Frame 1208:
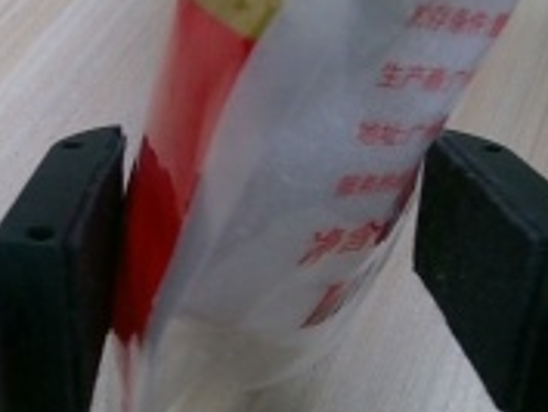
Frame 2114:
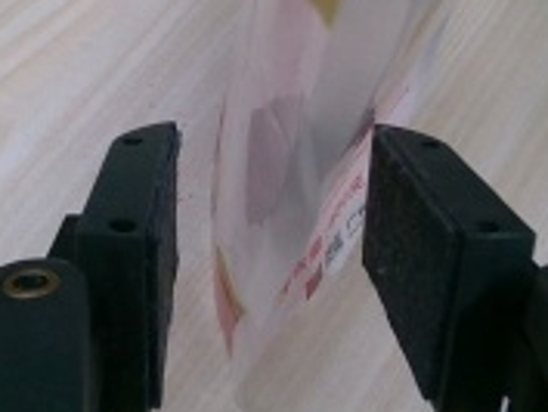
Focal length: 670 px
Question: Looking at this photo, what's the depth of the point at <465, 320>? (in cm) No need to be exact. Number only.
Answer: 8

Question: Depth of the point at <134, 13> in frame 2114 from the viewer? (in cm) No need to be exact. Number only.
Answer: 23

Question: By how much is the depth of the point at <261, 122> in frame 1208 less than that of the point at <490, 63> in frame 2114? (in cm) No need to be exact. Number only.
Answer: 14

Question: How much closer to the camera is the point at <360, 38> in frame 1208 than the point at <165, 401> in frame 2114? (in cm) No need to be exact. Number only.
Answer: 8

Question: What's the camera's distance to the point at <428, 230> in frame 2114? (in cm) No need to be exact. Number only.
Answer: 9

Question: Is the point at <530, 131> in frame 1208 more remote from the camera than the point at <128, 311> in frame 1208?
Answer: yes

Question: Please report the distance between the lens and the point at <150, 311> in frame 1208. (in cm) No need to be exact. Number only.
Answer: 9

